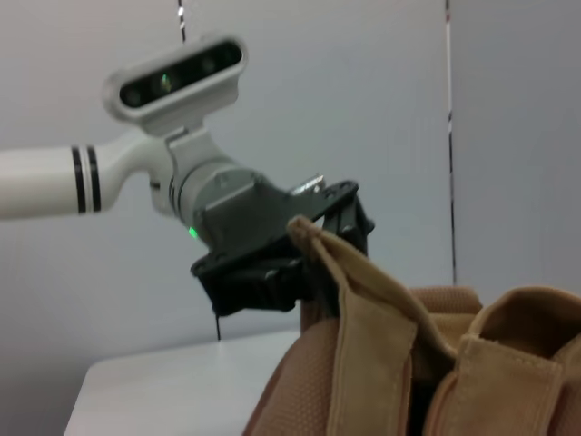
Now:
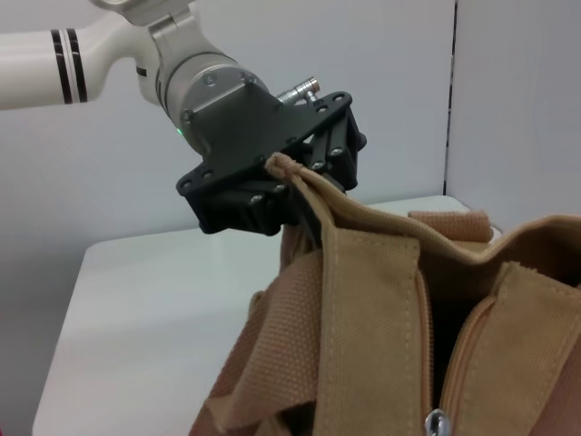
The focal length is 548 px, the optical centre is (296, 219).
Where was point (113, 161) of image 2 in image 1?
[120, 273]
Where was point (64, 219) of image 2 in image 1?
[68, 335]
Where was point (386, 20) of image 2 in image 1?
[384, 135]
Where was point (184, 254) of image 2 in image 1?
[190, 368]
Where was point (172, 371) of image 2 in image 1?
out of view
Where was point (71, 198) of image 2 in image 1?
[76, 313]
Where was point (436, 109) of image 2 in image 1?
[438, 216]
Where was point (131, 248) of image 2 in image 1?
[134, 363]
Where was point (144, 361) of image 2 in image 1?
out of view
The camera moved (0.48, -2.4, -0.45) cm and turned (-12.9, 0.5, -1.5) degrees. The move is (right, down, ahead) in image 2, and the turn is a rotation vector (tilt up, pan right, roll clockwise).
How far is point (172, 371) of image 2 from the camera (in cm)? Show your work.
In image 1: out of view, so can't triangulate
Depth ≈ 55.6 cm
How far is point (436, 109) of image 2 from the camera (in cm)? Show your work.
In image 1: (438, 216)
Lens distortion: small
With the camera's turn undone = (438, 216) rotated by (12.9, -0.5, 1.5) degrees = (438, 94)
Disparity in y = 94 − 109 = -15 px
Pixels from centre = 94 − 219 = -125 px
Depth = (focal length × move down − pixels from centre × move ahead) ÷ disparity = (548 × (-2.4) − (-125) × (-0.45)) ÷ (-15) = (-1315.2 − 56.25) ÷ (-15) = -1371.45 ÷ (-15) = 91.4 cm
